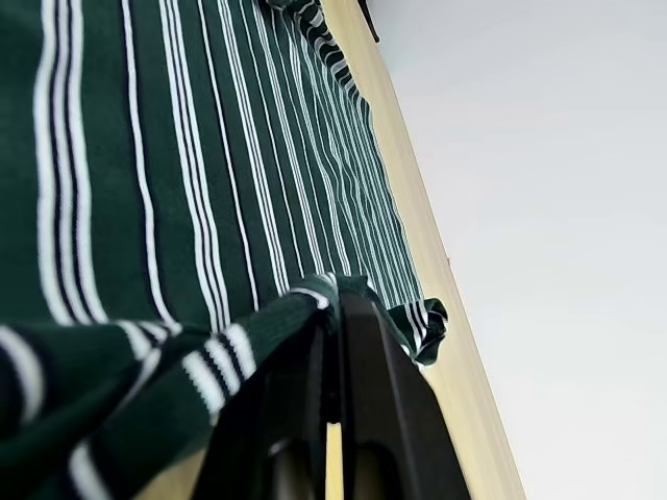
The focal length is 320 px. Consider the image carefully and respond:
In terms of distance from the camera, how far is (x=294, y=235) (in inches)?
7.21

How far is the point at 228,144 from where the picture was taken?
0.155 metres

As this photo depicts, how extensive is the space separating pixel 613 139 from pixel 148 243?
0.799 meters

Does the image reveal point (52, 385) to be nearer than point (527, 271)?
Yes

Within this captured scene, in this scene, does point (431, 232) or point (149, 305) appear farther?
point (431, 232)

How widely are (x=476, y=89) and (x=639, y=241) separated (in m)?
0.480

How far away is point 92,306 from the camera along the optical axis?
0.084m

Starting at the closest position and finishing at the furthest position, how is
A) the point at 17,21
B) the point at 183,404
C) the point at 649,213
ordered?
the point at 183,404 → the point at 17,21 → the point at 649,213

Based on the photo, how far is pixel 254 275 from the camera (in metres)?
0.143

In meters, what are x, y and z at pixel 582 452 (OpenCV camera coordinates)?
(0.422, 0.311, 0.529)

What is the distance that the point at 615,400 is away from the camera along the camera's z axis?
20.43 inches

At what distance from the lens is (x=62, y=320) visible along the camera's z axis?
0.252ft

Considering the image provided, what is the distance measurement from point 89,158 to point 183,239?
36mm

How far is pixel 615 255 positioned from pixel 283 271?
25.87 inches

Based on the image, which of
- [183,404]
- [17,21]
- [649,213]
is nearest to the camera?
[183,404]

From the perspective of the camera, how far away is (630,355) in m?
0.519

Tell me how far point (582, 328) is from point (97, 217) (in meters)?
0.707

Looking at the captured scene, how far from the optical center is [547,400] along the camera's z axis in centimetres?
57.1

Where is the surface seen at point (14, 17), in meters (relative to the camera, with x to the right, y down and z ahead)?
(-0.087, -0.069, 0.082)

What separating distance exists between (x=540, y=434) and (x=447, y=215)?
0.469 m

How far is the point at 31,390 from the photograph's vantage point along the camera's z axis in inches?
2.60

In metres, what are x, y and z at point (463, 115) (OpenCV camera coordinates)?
(0.319, -0.373, 0.770)

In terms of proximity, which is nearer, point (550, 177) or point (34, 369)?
point (34, 369)
